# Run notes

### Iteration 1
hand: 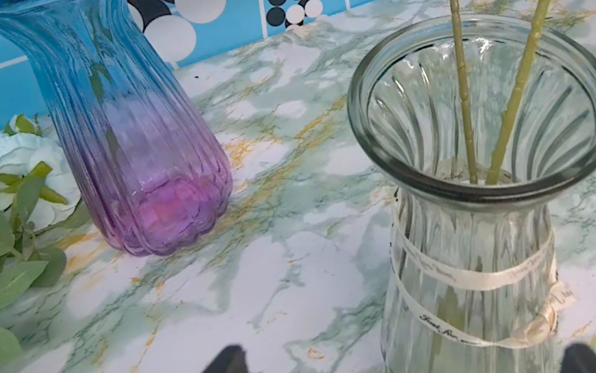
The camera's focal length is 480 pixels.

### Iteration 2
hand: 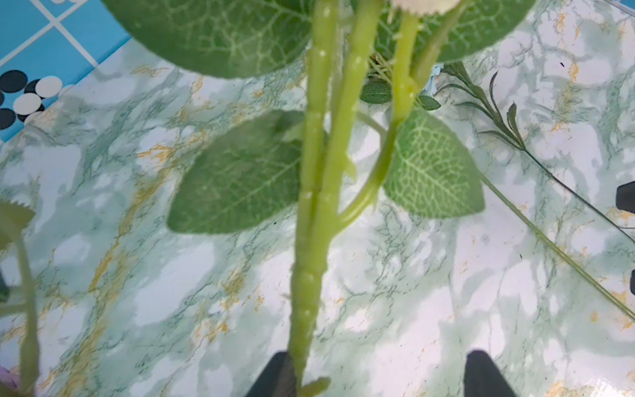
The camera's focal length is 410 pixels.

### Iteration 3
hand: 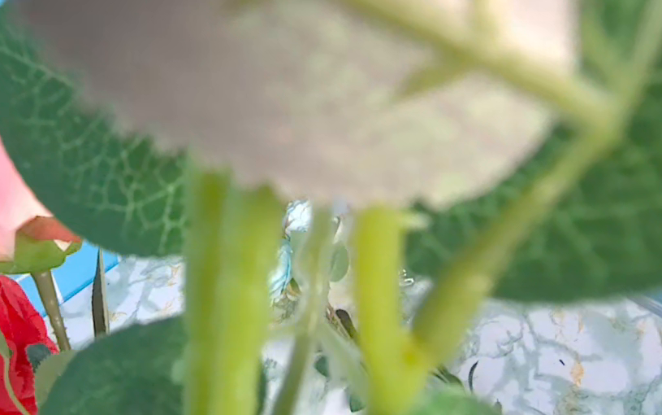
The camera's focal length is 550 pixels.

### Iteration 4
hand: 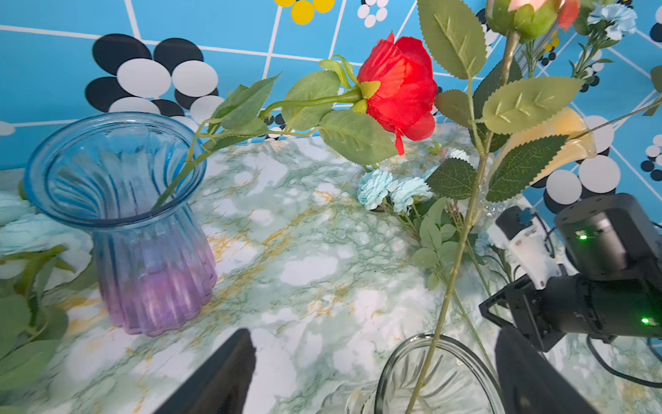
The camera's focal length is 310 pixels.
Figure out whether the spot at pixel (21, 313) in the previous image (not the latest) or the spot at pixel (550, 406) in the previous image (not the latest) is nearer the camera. The spot at pixel (21, 313) in the previous image (not the latest).
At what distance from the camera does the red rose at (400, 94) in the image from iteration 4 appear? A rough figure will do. 21 centimetres.
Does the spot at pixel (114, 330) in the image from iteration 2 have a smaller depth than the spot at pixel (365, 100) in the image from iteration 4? No.
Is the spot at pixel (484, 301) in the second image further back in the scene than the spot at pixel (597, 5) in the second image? No.
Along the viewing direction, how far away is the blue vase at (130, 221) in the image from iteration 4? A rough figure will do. 22 centimetres.
